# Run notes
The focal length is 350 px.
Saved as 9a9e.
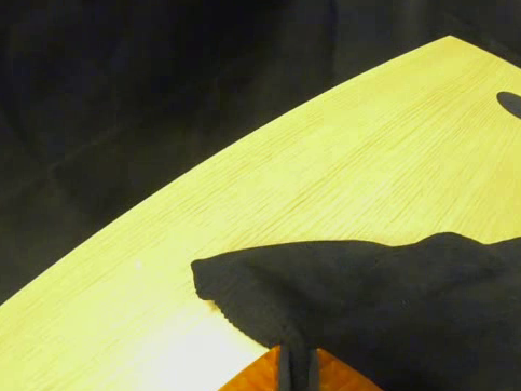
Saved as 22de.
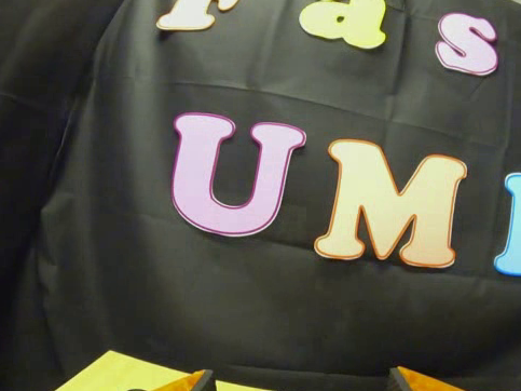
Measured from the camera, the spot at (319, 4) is 737 millimetres away.
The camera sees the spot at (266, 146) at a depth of 717 millimetres.
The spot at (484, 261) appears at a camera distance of 690 millimetres.
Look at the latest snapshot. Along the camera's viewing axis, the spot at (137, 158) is 759 millimetres out.
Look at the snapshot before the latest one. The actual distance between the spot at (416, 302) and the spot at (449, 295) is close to 22 millimetres.
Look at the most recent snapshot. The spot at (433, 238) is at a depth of 702 millimetres.
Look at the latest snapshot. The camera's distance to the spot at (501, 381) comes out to 630 millimetres.
